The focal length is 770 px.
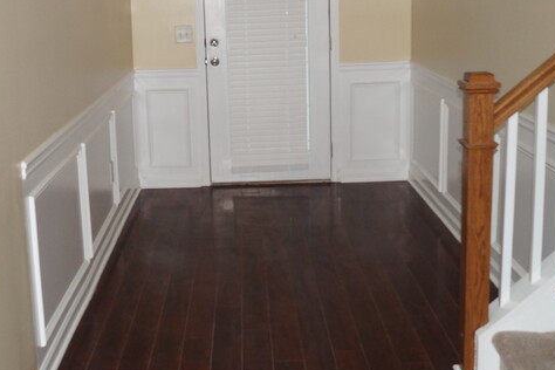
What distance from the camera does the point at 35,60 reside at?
2.76 m

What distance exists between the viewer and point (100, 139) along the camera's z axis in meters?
4.07

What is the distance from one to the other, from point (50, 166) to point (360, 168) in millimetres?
3020

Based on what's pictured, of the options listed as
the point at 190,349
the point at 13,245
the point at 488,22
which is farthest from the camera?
the point at 488,22

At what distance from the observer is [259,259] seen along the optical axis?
162 inches

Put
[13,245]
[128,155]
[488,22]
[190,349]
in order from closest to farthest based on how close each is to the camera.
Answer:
[13,245], [190,349], [488,22], [128,155]

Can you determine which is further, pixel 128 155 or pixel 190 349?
pixel 128 155

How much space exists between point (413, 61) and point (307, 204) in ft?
4.11

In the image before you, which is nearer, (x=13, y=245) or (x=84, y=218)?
(x=13, y=245)

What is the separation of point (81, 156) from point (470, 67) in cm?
204

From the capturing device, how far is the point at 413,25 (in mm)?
5297

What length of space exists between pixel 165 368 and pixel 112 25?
234 cm

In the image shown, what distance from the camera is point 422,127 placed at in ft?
17.1

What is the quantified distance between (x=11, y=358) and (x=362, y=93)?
140 inches

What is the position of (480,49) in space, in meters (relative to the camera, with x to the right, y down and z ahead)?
(1.00, -0.67, 3.84)

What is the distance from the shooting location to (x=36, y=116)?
2766 mm

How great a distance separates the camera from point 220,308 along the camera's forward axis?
351 cm

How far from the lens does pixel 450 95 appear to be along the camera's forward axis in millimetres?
4541

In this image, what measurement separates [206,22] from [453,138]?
1884 mm

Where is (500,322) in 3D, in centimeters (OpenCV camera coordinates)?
(77, 47, 278)

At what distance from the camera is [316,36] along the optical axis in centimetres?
535

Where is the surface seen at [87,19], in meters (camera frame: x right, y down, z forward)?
(-0.95, -0.83, 3.75)
